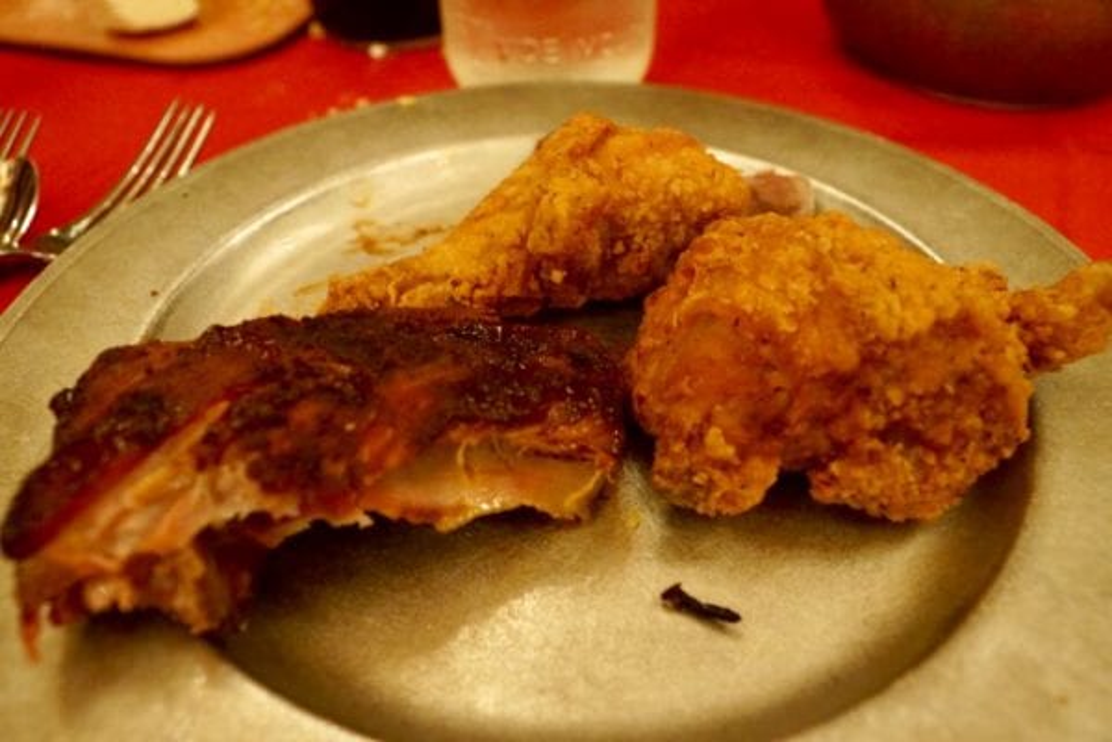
Prompt: Which is closer: the fork seen at (143, 171), the fried chicken drumstick seen at (575, 225)?
Response: fried chicken drumstick

Prompt: Which is closer: pixel (252, 475), pixel (212, 23)?
Response: pixel (252, 475)

Prompt: So is the dark crumb on plate further from the camera than 9in, would you say? Reply YES or NO.
Response: YES

Prompt: How far does the camera sit from pixel (404, 357), in inches? Roughly is fine. Leave out the unit.
Response: 12

Prompt: What's the distance from my viewpoint to pixel (897, 472), in inches? Roughly is fine. Leave out the unit.
Response: 12

